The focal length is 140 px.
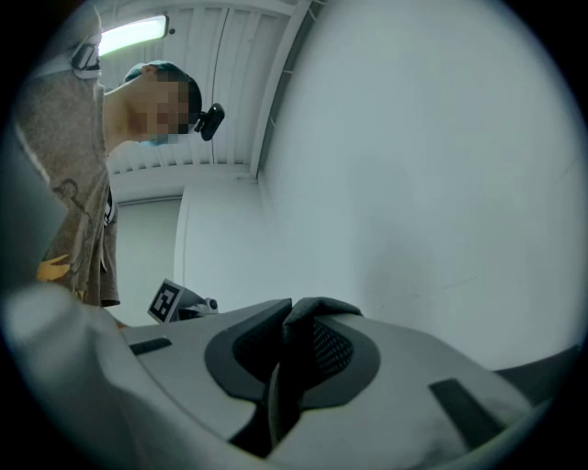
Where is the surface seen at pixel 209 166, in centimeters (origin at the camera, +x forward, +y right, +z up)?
(166.3, -121.7, 94.4)

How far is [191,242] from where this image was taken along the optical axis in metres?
1.236

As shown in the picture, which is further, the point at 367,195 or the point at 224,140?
the point at 224,140

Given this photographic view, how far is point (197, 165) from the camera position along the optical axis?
1.600 metres

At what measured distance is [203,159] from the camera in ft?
5.193

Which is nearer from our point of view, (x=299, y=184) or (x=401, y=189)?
(x=401, y=189)

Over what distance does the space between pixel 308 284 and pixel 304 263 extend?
5.70 inches

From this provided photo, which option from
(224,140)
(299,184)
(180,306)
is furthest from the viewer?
(224,140)

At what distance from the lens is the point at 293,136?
3.264ft

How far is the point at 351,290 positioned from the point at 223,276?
45.20 inches

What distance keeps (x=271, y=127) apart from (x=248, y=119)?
290 mm

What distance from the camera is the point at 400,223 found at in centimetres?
38.1

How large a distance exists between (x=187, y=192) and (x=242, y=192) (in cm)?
70.7

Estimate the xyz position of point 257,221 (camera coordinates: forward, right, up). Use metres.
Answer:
(1.626, -0.451, 0.140)

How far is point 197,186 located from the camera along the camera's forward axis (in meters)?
1.544

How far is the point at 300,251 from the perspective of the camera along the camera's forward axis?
100.8 centimetres

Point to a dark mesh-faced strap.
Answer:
(317, 342)

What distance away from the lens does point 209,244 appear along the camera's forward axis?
1298mm
